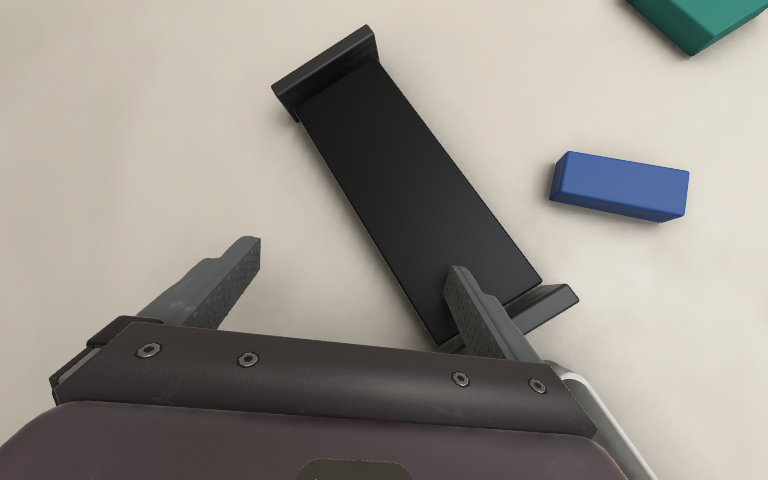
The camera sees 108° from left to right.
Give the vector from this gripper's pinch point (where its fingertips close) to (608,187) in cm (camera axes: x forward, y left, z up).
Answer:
(1.3, -15.5, 4.8)

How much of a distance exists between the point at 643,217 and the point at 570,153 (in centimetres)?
6.2

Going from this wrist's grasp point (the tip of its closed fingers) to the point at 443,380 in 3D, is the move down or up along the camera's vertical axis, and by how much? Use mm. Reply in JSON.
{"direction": "down", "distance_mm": 19}

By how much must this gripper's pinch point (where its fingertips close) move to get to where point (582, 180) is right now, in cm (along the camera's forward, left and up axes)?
(1.7, -14.1, 5.3)

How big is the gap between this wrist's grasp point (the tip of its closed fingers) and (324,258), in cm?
5.8

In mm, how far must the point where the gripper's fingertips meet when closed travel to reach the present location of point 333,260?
54

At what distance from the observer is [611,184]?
0.18 metres

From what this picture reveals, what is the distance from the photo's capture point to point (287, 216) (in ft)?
0.73

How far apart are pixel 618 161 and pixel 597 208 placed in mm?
31

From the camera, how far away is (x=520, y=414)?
0.06 meters

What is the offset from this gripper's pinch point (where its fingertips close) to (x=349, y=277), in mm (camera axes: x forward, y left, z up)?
(45, 10, -12)

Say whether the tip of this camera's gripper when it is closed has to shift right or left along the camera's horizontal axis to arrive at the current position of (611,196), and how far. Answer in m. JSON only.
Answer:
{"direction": "right", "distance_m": 0.156}

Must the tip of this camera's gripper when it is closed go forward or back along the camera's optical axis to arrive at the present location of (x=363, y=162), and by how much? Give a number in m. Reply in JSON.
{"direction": "forward", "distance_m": 0.037}

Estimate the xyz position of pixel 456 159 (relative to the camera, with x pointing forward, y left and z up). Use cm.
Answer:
(21.3, -5.5, 6.1)

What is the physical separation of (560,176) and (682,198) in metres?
0.07

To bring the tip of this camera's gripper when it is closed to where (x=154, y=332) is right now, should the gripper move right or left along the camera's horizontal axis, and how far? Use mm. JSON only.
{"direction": "left", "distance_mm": 38}

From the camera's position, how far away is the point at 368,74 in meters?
0.21

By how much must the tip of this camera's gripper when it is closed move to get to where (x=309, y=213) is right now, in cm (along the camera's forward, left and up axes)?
(5.9, 4.3, 3.6)

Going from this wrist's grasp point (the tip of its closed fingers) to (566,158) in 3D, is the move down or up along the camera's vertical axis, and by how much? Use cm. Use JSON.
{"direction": "up", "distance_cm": 6.8}

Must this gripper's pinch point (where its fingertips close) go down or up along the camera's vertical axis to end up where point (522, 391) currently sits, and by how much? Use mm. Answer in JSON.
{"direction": "down", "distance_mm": 22}
